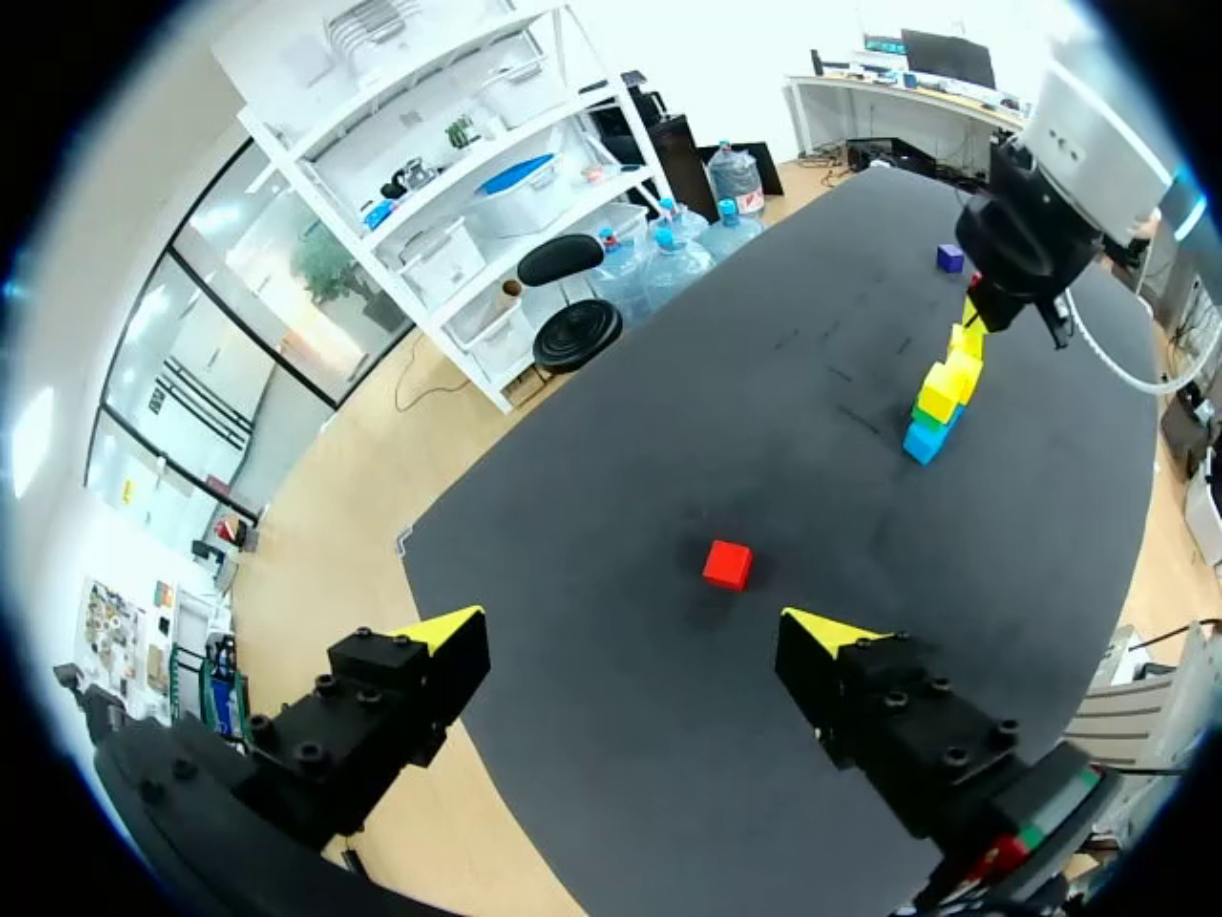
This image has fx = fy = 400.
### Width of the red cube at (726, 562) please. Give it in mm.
38 millimeters, roughly.

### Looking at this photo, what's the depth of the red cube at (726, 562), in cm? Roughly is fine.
30 centimeters or so.

